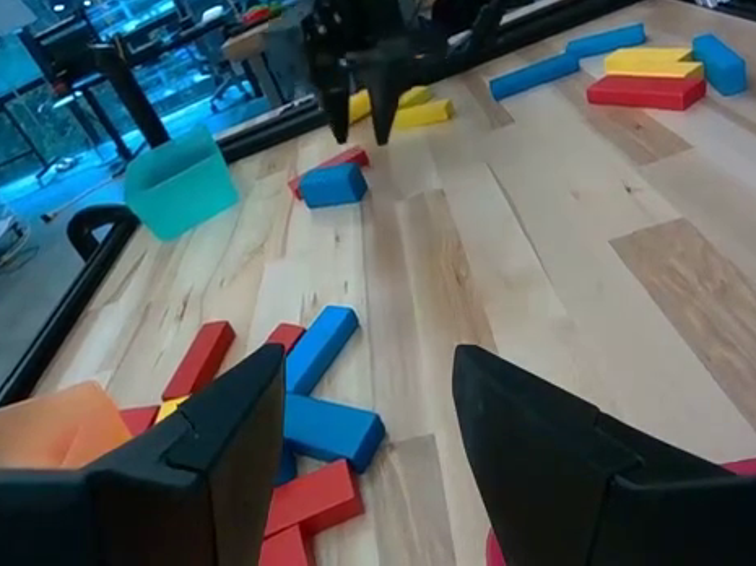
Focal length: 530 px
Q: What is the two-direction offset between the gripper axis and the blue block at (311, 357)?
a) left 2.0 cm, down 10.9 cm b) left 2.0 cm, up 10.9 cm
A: a) left 2.0 cm, down 10.9 cm
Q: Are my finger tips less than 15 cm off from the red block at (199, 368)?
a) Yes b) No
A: b) No
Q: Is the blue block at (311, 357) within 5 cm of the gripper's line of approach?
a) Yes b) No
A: b) No
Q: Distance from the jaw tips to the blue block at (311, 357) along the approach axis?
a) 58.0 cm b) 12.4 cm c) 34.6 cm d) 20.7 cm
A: d) 20.7 cm
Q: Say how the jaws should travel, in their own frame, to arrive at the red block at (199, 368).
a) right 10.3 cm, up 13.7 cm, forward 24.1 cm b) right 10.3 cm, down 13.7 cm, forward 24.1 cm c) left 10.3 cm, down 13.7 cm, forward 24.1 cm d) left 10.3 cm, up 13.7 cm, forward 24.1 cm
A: c) left 10.3 cm, down 13.7 cm, forward 24.1 cm
